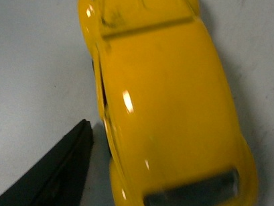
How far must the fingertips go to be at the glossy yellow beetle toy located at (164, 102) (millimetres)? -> 24 mm
